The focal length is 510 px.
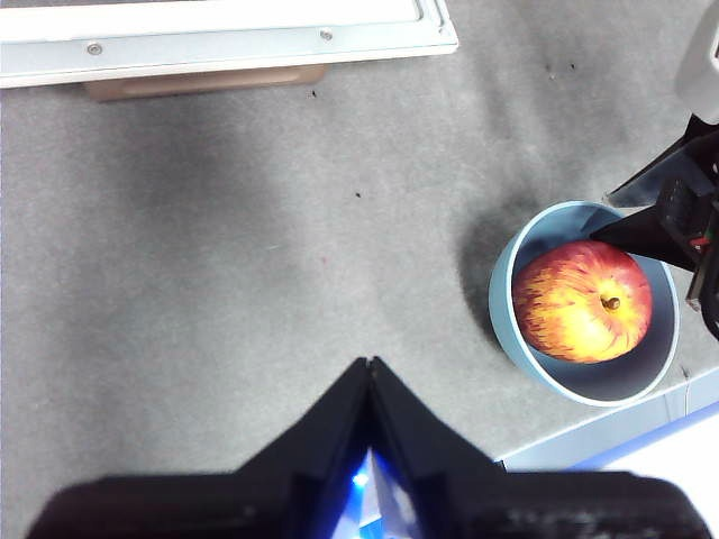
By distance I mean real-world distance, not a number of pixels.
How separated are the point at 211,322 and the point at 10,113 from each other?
157 millimetres

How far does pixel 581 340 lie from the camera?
0.947ft

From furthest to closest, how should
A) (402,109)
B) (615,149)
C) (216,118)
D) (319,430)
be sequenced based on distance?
(615,149) → (402,109) → (216,118) → (319,430)

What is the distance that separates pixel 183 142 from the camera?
11.88 inches

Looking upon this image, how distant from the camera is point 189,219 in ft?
0.961

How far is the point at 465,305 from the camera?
334 mm

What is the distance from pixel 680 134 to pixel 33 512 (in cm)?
51.1

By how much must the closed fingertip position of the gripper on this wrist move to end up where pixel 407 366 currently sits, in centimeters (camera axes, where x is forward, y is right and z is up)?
(18.0, 2.4, -3.2)

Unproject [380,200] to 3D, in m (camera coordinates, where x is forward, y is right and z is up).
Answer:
(0.332, 0.008, 0.046)

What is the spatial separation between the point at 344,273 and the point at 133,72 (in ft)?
0.510

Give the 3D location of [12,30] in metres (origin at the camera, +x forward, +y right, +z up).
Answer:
(0.243, -0.170, 0.115)

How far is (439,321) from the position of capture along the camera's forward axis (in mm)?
326

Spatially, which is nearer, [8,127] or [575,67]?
[8,127]

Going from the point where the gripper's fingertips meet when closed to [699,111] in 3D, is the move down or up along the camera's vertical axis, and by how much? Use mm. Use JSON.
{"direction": "up", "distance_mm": 91}

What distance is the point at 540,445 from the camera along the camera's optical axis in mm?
329

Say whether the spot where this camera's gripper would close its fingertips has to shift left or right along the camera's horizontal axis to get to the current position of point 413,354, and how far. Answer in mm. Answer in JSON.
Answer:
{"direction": "right", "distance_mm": 29}

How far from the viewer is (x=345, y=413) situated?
0.323 feet

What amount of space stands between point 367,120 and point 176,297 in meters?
0.167

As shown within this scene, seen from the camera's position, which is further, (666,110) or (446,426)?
(666,110)

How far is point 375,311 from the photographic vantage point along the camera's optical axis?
314 mm

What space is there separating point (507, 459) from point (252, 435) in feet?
0.519

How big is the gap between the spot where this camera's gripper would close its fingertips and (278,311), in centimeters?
17.2

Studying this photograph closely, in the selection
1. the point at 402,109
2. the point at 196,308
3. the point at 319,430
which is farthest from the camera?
the point at 402,109

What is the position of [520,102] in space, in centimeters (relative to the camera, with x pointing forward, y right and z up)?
(38.3, 11.4, 12.6)

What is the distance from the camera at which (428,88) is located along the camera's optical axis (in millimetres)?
362

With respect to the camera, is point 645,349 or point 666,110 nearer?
point 645,349

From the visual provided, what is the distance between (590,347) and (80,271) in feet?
0.924
